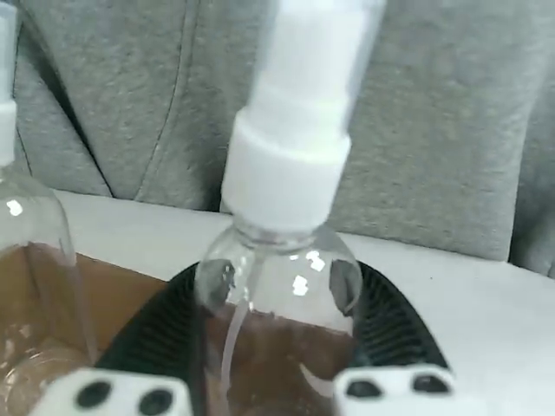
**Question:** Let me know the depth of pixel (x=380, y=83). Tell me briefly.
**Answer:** Somewhere near 266 mm.

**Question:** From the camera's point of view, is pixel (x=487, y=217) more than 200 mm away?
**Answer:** Yes

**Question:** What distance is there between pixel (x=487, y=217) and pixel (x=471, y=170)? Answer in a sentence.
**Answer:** My estimate is 44 mm.

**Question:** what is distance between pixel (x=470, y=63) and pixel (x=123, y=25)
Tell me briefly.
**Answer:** approx 240 mm

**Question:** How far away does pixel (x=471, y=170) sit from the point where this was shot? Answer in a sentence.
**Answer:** I'd estimate 294 mm.

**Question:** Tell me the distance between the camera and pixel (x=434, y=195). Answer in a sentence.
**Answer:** It's roughly 307 mm from the lens.

